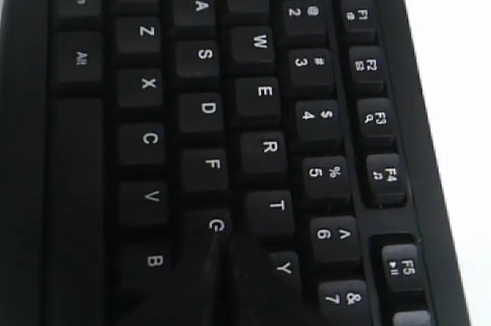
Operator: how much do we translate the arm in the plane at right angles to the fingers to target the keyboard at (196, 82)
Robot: 0.8 centimetres to the left and 3.8 centimetres up
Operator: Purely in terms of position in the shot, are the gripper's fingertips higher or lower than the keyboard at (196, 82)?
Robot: lower
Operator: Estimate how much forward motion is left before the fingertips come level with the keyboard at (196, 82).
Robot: 5.9 centimetres
